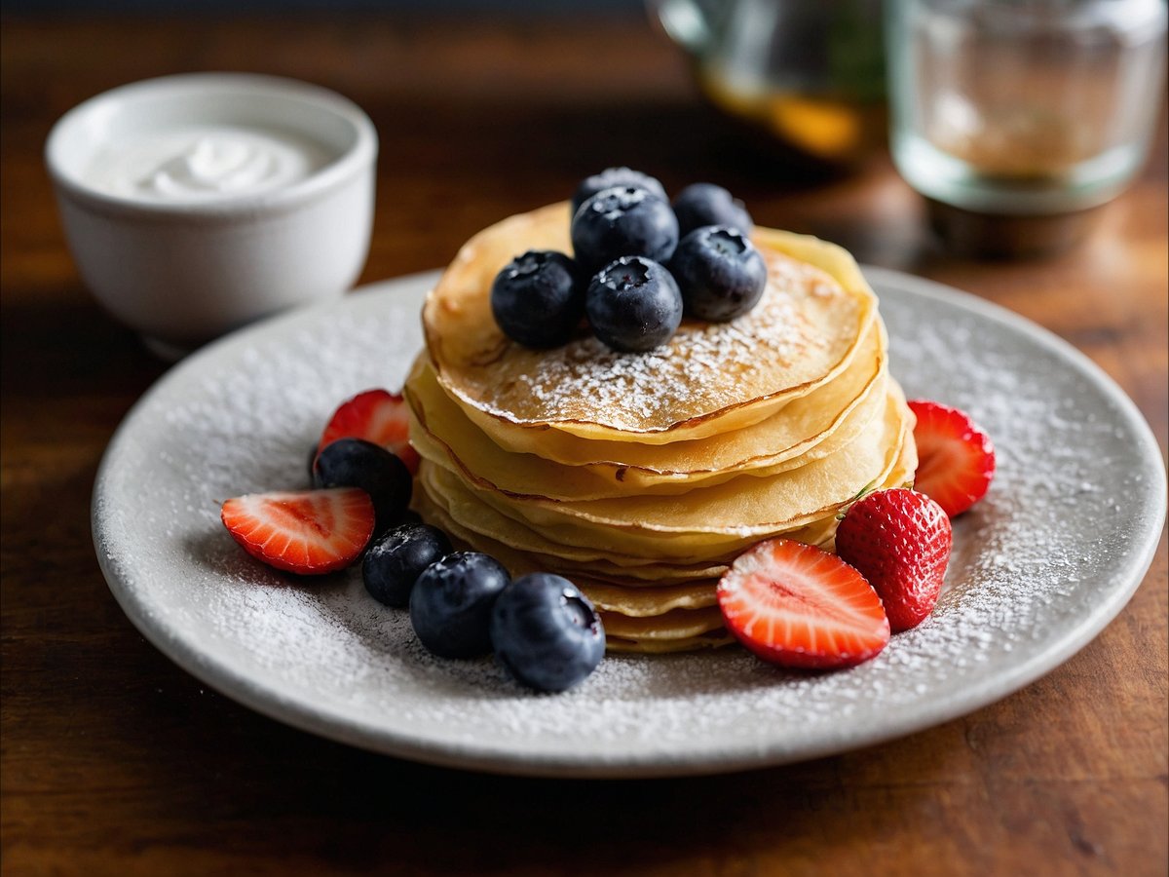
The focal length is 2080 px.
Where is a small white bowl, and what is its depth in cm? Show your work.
Pixel: (212, 200)
Opposite edges: (60, 214), (372, 186)
Size in pixels = √((372 − 60)² + (214 − 186)²) = 313 px
Physical size ≈ 7.1 cm
Distance from the camera = focal length × physical size / size in pixels = 2080 × 7.1 / 313 = 47.2 cm
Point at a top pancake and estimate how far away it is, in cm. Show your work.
Pixel: (654, 379)
Opposite edges: (429, 351), (860, 340)
Size in pixels = √((860 − 429)² + (351 − 340)²) = 431 px
Physical size ≈ 8.0 cm
Distance from the camera = focal length × physical size / size in pixels = 2080 × 8.0 / 431 = 38.6 cm
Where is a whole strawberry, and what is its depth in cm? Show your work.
Pixel: (898, 551)
Opposite edges: (879, 490), (920, 622)
Size in pixels = √((920 − 879)² + (622 − 490)²) = 138 px
Physical size ≈ 2.4 cm
Distance from the camera = focal length × physical size / size in pixels = 2080 × 2.4 / 138 = 36.2 cm
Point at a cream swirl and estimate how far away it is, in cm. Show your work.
Pixel: (206, 164)
Opposite edges: (89, 173), (327, 154)
Size in pixels = √((327 − 89)² + (173 − 154)²) = 239 px
Physical size ≈ 5.6 cm
Distance from the camera = focal length × physical size / size in pixels = 2080 × 5.6 / 239 = 48.7 cm
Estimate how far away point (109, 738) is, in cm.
35.7
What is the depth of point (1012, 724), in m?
0.357
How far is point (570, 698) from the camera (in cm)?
34.7
